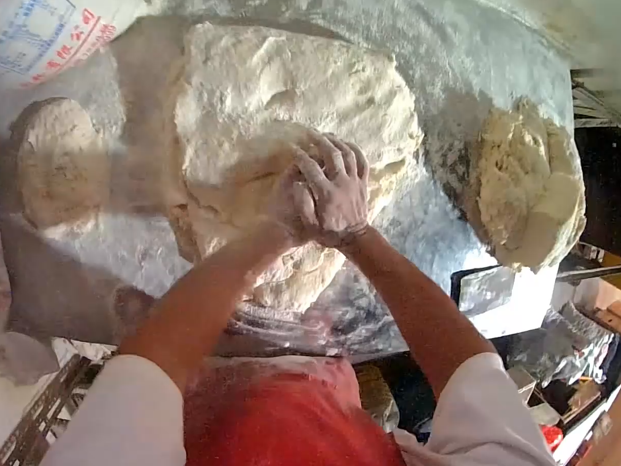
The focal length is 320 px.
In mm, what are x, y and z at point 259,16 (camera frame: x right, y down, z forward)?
(-74, -358, 425)

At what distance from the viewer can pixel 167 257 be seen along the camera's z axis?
48.4 centimetres

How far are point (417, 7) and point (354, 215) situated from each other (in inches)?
17.21

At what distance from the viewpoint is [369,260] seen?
40.1 cm

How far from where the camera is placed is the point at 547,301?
68.6cm

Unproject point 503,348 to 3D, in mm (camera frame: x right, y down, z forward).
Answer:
(1160, 662, 1515)

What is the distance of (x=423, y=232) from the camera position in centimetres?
56.5

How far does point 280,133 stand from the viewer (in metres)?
0.42

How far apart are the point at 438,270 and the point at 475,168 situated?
21.6 cm

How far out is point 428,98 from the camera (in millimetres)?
508

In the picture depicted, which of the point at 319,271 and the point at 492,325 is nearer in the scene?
the point at 319,271

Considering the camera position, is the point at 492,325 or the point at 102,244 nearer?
the point at 102,244

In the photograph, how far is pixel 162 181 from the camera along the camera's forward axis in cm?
45.9

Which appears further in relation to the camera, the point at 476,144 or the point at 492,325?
the point at 492,325

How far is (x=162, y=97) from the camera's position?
17.08 inches

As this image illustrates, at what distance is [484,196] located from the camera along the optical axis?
0.54m

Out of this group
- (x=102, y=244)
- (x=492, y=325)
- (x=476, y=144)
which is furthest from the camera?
(x=492, y=325)

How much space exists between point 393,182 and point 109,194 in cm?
48.1

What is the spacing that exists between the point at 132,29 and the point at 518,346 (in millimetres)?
2157

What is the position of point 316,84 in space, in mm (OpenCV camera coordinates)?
(12, -202, 397)

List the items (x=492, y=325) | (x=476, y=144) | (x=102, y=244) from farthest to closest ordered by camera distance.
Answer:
(x=492, y=325)
(x=476, y=144)
(x=102, y=244)

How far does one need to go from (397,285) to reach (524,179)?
14.56 inches

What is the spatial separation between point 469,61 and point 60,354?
4.576ft
